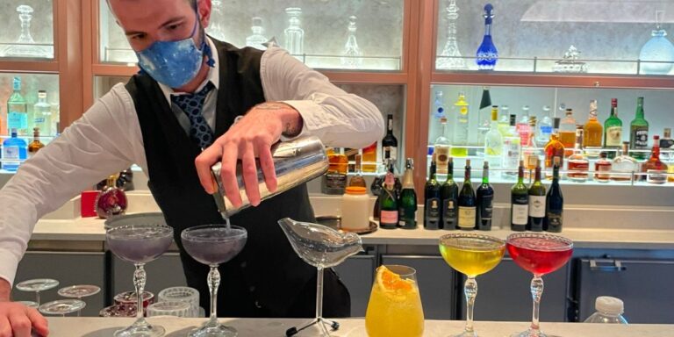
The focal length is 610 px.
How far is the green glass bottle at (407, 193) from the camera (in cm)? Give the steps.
Edge pixels: (408, 158), (408, 229)
Physical size ~ 32.8 cm
Size in the image = 229 - 158 = 71 px
Distance = focal length * physical size / size in the image = 610 * 32.8 / 71 = 281.8 cm
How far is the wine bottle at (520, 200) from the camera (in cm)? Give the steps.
Edge pixels: (520, 161), (518, 231)
Physical size ~ 32.2 cm
Size in the image = sqrt((520 - 518)**2 + (231 - 161)**2) = 70 px
Distance = focal length * physical size / size in the image = 610 * 32.2 / 70 = 280.6 cm
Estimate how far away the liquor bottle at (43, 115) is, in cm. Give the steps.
Edge pixels: (41, 89), (44, 136)
Physical size ~ 23.7 cm
Size in the image = sqrt((44 - 41)**2 + (136 - 89)**2) = 47 px
Distance = focal length * physical size / size in the image = 610 * 23.7 / 47 = 307.6 cm
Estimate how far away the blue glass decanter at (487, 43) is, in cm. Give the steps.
Edge pixels: (492, 4), (485, 70)
Physical size ~ 33.1 cm
Size in the image = sqrt((492 - 485)**2 + (70 - 4)**2) = 66 px
Distance = focal length * physical size / size in the image = 610 * 33.1 / 66 = 305.9 cm
